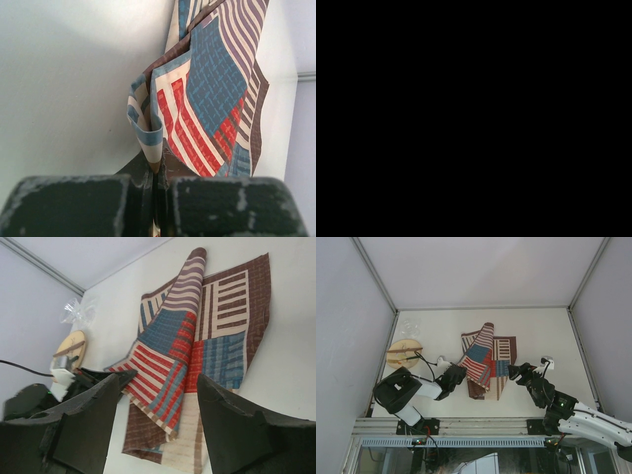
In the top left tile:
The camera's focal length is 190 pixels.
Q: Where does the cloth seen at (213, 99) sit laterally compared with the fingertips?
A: right 0.06 metres
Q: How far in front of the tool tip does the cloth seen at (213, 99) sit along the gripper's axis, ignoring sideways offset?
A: 0.08 metres
